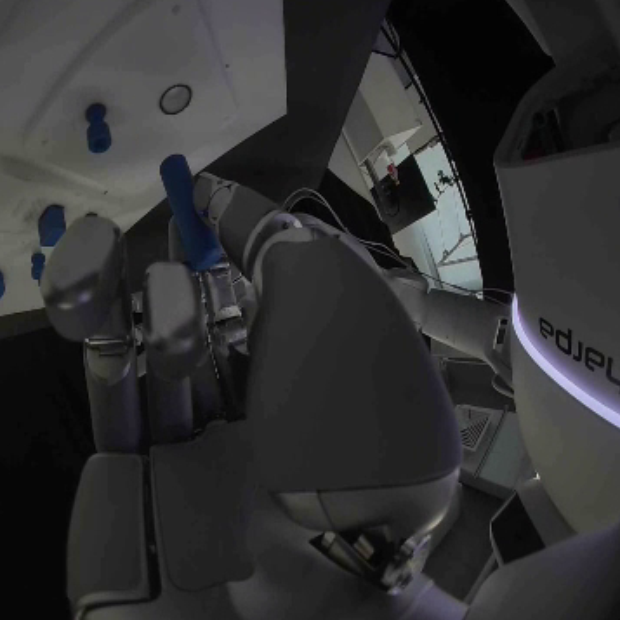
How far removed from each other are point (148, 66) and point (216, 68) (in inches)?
1.72

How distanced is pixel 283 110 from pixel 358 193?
4.096 ft

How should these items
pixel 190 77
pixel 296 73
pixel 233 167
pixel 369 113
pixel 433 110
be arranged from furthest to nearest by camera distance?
pixel 369 113 → pixel 433 110 → pixel 233 167 → pixel 296 73 → pixel 190 77

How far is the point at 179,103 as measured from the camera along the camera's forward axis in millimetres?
105

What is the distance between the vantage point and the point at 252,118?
0.17m

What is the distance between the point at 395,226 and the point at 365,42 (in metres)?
1.54

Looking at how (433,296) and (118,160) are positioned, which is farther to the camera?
(433,296)

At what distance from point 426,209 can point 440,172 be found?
1.43 metres

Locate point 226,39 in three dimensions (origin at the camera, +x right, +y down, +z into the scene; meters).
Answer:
(-0.041, -0.119, 0.087)

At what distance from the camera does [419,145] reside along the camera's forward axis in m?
2.18

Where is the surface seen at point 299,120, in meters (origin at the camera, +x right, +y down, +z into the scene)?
(-0.006, -0.166, 0.223)

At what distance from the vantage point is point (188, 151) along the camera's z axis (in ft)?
0.51

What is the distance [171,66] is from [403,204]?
1.63 m

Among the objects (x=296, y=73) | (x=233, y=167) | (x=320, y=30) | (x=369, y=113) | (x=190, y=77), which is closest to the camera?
(x=190, y=77)

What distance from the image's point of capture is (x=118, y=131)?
0.09m

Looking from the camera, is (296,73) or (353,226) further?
(353,226)

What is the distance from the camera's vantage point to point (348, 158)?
132.5cm

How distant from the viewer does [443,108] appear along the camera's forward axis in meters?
0.85

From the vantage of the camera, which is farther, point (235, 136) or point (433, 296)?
point (433, 296)

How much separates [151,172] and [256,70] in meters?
0.10

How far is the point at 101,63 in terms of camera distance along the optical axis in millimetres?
50

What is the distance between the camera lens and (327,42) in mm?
135

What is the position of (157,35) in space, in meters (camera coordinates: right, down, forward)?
(-0.065, -0.100, 0.059)
